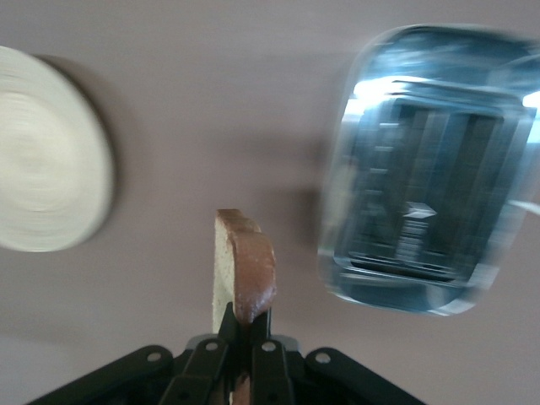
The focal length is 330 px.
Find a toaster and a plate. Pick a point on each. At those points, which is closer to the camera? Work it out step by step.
Toaster: at (425, 172), depth ≈ 28.2 cm
Plate: at (47, 151), depth ≈ 49.8 cm
Comparison: 28.2 < 49.8
Answer: toaster
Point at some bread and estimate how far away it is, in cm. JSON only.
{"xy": [243, 269], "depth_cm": 15.1}
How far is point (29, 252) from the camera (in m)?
0.574
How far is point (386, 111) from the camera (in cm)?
26.5
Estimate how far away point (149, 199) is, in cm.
51.2
